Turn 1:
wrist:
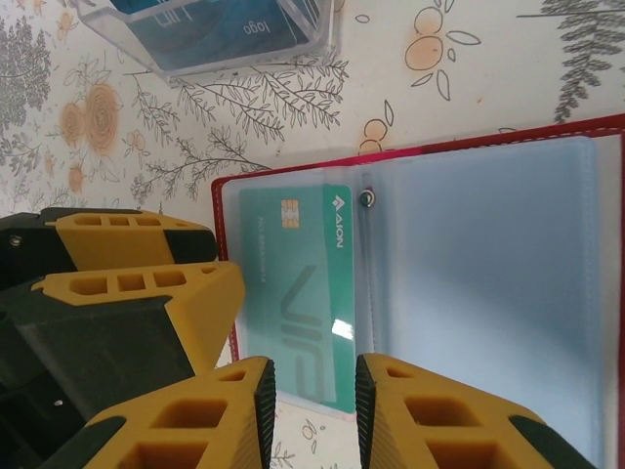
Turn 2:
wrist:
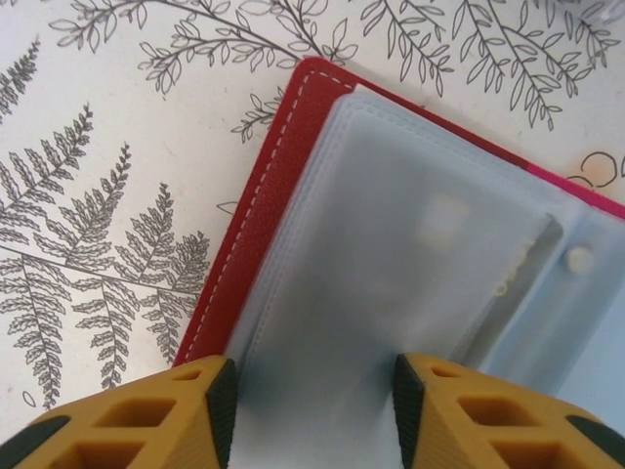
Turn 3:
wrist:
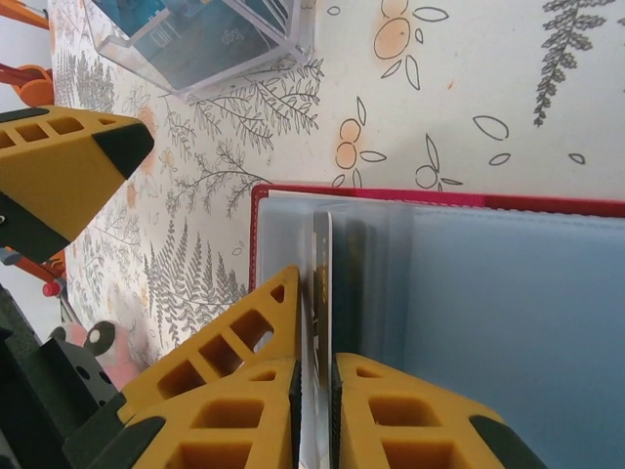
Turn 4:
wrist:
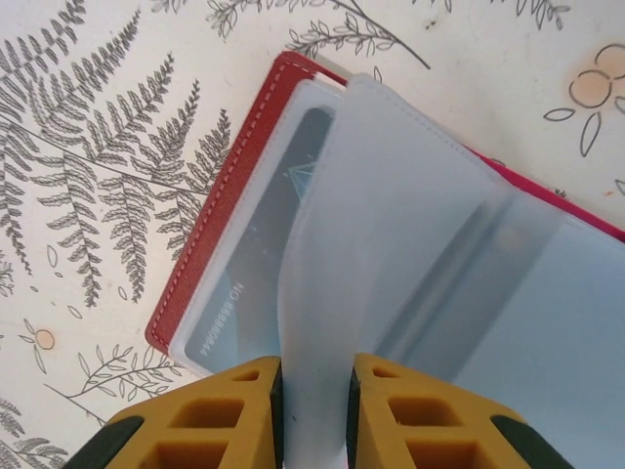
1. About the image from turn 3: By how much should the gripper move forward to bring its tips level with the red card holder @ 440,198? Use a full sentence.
Projected onto the approach axis, the distance from the fingertips to the red card holder @ 440,198 comes to 0.029 meters.
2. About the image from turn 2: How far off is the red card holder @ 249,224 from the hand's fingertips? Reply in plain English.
Straight-line range from the fingertips to the red card holder @ 249,224: 0.040 meters.
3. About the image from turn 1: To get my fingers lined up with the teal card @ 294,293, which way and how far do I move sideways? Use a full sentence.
To line the gripper up with the teal card @ 294,293, it needs to move 0.008 meters left.
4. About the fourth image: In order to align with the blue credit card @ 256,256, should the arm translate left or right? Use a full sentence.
For alignment with the blue credit card @ 256,256, the direction of travel is left.
